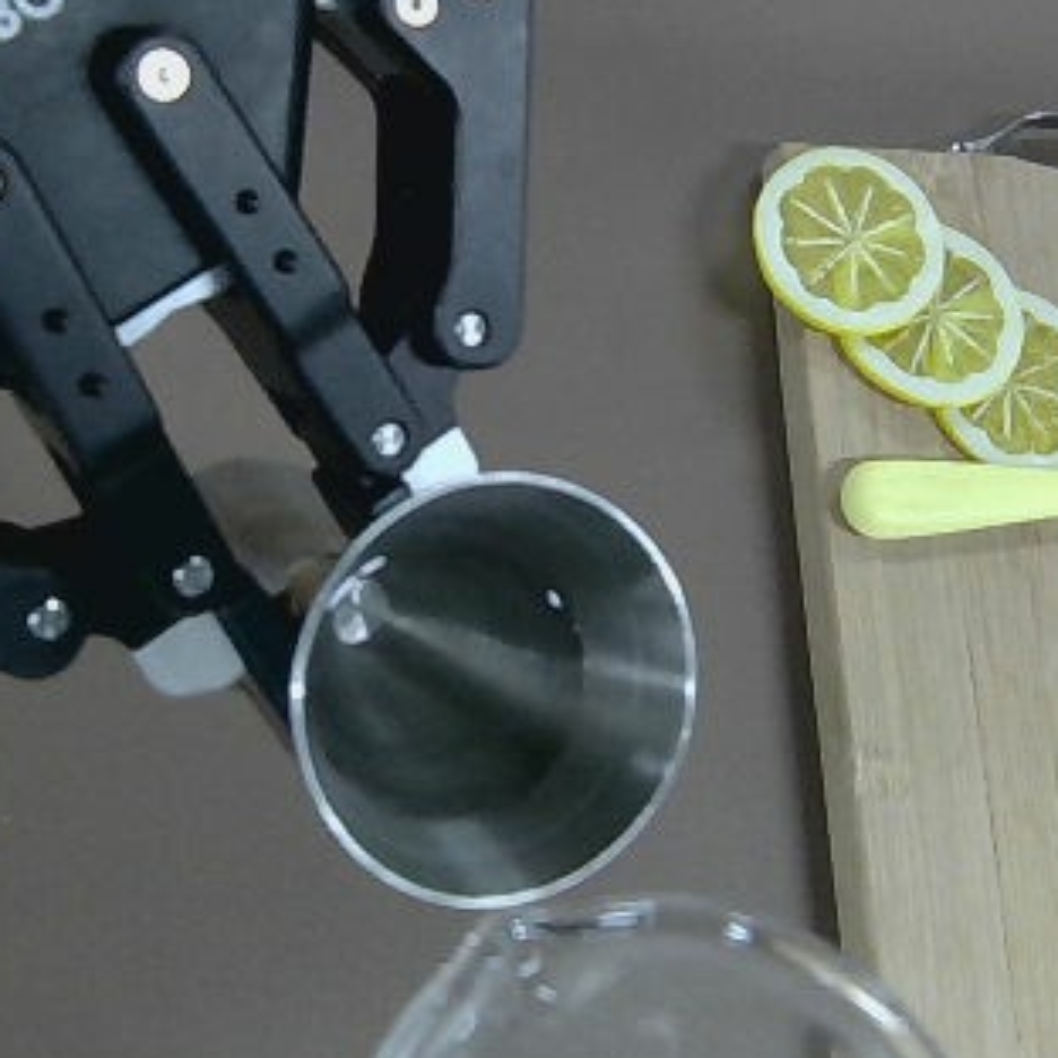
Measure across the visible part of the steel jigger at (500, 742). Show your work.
Real span ≈ 4.8 cm
Endpoints: (466, 478), (522, 902)
Span in the image = √((522 - 466)² + (902 - 478)²) = 428 px
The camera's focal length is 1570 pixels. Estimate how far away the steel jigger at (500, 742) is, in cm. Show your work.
Depth = focal length × real span / span in the image = 1570 × 4.8 / 428 = 17.6 cm
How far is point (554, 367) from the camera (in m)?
0.448
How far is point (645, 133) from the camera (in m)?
0.475
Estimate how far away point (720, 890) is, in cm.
42.3
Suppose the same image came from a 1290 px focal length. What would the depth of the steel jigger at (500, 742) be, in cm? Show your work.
Depth = focal length × real span / span in the image = 1290 × 4.8 / 428 = 14.5 cm
